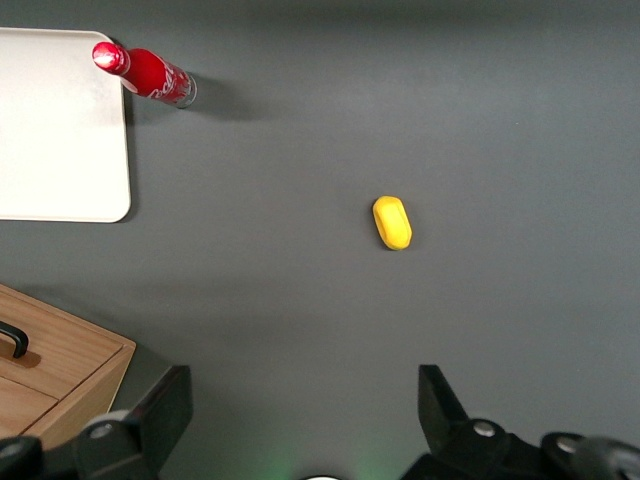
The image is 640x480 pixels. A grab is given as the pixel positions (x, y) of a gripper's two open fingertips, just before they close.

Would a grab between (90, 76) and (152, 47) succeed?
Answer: Yes

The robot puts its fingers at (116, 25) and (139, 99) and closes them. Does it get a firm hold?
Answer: Yes

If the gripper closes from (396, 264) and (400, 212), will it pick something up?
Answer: No

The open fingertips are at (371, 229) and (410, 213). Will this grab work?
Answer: Yes

